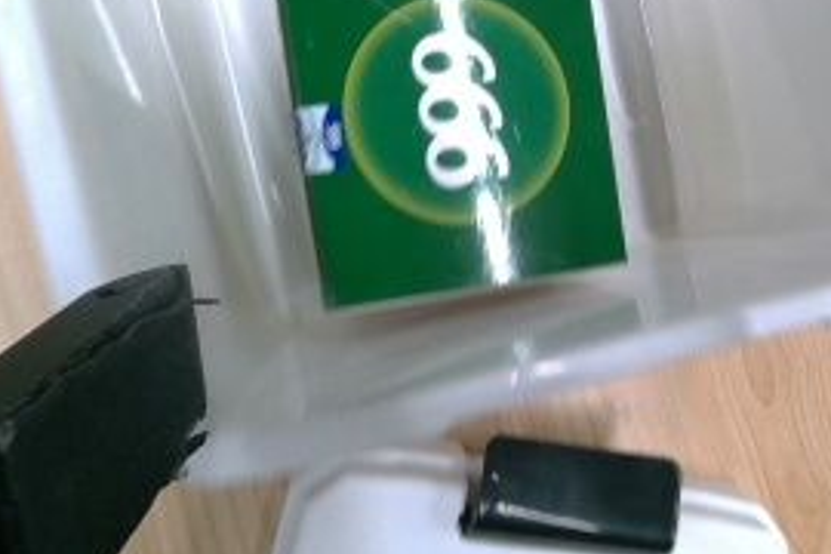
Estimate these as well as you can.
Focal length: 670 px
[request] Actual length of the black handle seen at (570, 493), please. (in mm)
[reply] 64 mm
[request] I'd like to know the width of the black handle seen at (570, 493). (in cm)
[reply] 3.0 cm
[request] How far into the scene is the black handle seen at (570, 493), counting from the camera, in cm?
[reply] 20.7 cm
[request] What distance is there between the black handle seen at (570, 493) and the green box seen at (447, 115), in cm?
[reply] 12.3 cm
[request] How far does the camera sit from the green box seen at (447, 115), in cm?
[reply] 16.2 cm
